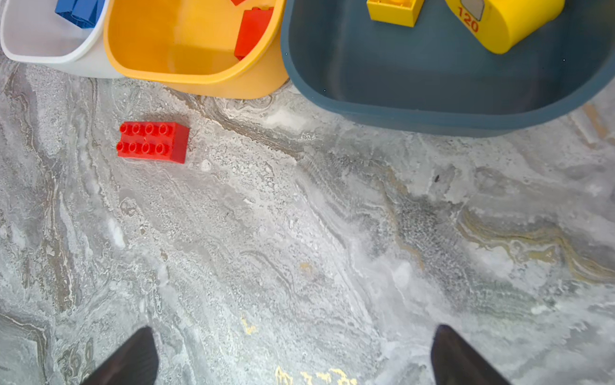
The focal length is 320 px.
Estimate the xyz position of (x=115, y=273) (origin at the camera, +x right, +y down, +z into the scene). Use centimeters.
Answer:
(-18.0, 7.0, 29.6)

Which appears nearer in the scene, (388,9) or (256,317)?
(388,9)

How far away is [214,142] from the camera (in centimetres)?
27.4

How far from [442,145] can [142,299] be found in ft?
0.888

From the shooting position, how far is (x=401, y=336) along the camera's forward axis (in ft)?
0.693

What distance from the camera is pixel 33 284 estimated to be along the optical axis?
333 mm

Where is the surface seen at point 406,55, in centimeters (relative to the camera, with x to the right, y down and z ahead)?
(6.9, -9.1, 22.1)

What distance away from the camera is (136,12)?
26.0cm

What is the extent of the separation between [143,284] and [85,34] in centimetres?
28.3

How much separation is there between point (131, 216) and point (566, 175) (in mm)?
333

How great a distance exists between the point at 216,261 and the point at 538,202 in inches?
8.78

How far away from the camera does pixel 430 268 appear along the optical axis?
0.686ft

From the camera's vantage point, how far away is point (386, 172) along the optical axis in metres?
0.223

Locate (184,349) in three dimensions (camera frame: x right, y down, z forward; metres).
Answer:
(-0.099, 0.117, 0.263)

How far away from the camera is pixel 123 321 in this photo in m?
0.287

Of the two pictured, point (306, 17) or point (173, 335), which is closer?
point (306, 17)

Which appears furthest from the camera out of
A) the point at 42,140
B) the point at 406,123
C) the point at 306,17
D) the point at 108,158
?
the point at 42,140

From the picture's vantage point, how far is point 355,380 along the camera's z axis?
0.218 metres

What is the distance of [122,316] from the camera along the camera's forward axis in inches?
11.32

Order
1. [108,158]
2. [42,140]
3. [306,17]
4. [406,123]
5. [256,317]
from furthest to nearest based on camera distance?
[42,140]
[108,158]
[256,317]
[306,17]
[406,123]

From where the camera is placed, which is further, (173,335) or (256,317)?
(173,335)

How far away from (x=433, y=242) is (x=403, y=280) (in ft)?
0.096

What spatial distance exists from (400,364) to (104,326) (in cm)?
25.7
